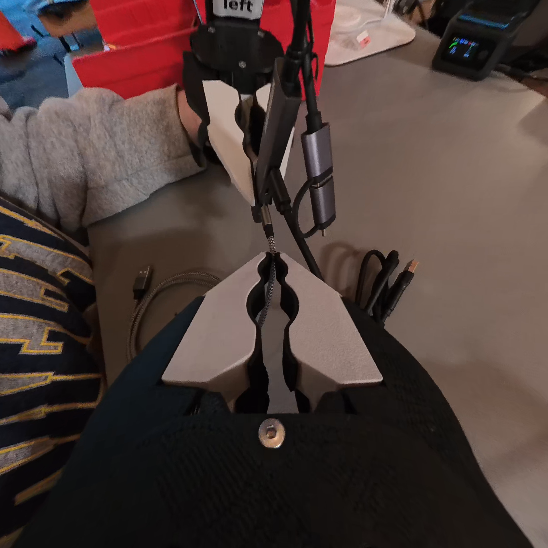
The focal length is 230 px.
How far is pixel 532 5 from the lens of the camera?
27.1 cm

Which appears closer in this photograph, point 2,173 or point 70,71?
point 2,173

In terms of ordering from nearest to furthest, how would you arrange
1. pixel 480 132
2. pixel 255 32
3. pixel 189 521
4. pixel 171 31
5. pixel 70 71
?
pixel 189 521 → pixel 255 32 → pixel 480 132 → pixel 171 31 → pixel 70 71

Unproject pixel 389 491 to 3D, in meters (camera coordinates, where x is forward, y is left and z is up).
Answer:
(0.042, -0.021, -0.040)

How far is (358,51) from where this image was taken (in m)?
0.363

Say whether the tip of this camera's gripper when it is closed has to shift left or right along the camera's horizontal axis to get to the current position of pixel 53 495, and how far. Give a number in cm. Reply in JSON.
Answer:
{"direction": "left", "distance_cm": 4.4}

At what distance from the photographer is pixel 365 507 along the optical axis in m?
0.040

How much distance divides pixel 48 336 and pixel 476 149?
45.6cm

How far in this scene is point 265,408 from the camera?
0.584 ft

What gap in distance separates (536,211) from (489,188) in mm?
45

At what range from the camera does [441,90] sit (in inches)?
12.31

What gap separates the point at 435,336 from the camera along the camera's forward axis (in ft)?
0.617

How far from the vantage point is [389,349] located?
0.073 m

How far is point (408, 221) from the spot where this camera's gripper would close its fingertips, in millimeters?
165

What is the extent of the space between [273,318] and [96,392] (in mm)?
162

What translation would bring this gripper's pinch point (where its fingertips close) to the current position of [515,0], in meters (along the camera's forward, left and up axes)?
(0.124, -0.292, 0.316)

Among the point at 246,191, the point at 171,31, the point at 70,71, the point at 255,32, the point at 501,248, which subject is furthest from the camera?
the point at 70,71

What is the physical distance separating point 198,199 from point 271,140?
181mm

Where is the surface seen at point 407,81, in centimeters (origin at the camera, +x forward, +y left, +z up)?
(32.7, -18.9, 27.4)

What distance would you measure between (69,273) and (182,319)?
0.716ft

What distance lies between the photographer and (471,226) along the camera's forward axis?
0.226 m

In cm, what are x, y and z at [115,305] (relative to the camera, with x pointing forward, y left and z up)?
(22.6, 15.6, -3.1)

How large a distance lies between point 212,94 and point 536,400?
0.320m

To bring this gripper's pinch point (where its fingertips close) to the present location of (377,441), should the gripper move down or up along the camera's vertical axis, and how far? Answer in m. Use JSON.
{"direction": "down", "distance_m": 0.049}

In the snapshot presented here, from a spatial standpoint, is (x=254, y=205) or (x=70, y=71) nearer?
(x=254, y=205)

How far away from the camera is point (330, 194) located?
4.73 inches

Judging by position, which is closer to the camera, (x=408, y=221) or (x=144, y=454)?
(x=144, y=454)
